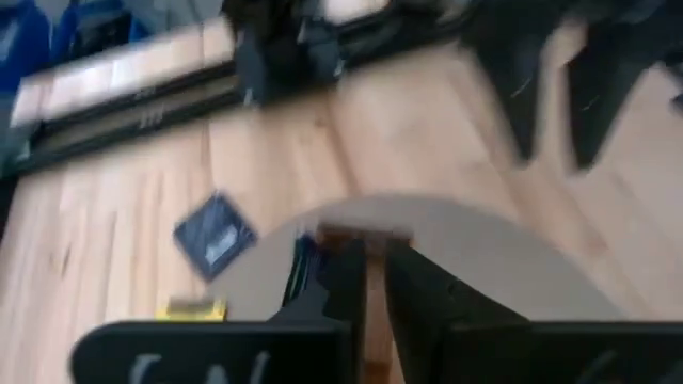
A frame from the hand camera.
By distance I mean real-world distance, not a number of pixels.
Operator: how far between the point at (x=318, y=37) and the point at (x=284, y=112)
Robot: 9.6 centimetres
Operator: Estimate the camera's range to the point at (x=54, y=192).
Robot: 39.3 centimetres
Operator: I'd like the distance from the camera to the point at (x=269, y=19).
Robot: 32.7 centimetres
